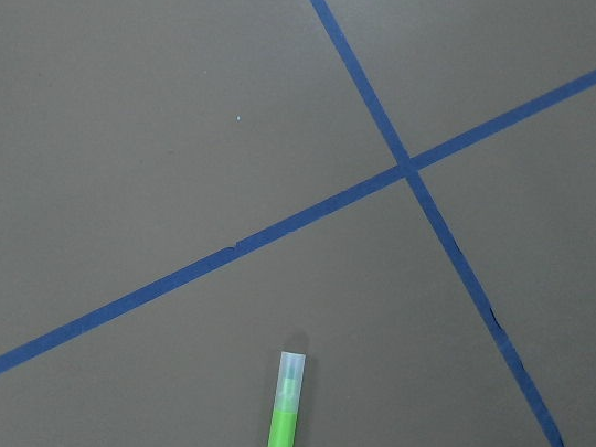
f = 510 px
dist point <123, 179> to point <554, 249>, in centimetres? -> My estimate is 30.5 centimetres.
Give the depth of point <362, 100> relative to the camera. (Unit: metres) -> That's 0.374 metres.
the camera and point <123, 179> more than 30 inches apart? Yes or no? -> no
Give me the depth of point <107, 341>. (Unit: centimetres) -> 32.2 centimetres from the camera.
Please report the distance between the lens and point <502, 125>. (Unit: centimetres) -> It's about 38.4 centimetres away.
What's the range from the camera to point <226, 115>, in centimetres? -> That's 35.9 centimetres.
